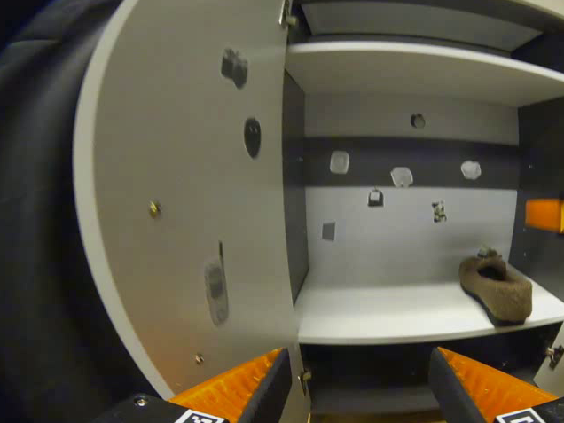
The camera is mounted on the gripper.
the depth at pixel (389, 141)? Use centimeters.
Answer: 55.6
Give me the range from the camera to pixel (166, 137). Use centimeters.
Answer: 14.3
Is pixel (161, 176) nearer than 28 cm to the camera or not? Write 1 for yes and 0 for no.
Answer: 1
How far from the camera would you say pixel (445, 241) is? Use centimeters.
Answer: 55.2
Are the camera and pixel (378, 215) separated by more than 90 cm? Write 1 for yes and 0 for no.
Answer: 0
